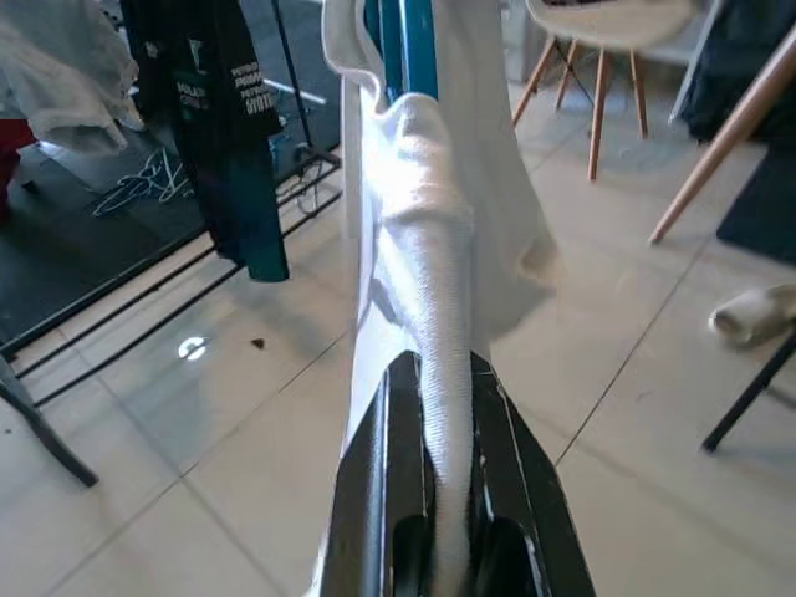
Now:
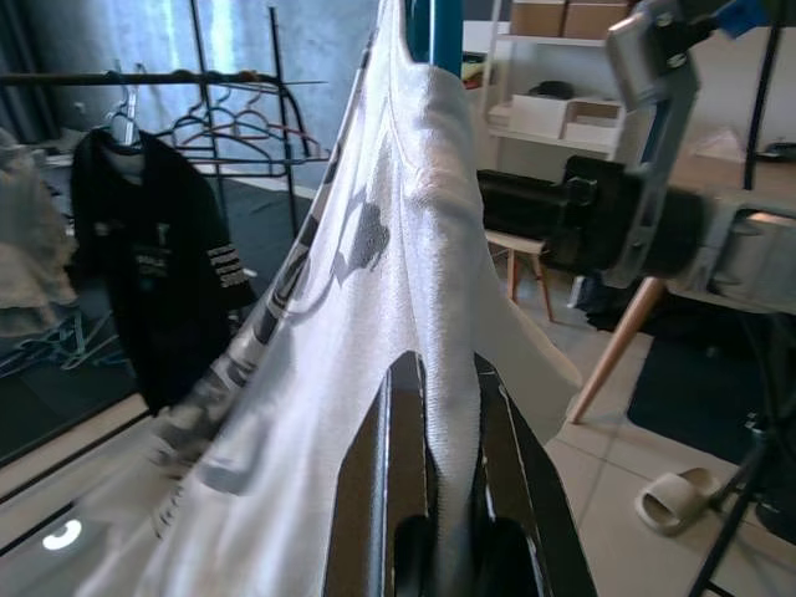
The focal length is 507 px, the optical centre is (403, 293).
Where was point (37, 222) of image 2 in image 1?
[94, 45]
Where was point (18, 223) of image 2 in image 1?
[76, 47]
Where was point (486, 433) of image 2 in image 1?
on the gripper
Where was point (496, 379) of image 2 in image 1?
on the gripper
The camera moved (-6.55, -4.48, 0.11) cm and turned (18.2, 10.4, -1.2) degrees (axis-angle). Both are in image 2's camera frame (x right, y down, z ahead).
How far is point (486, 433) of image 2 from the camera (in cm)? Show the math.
In image 1: it moves with the camera, so can't triangulate
Depth by eye ~ 7.4 cm
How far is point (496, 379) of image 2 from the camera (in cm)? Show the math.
In image 1: it moves with the camera, so can't triangulate
Depth by eye ~ 8.4 cm
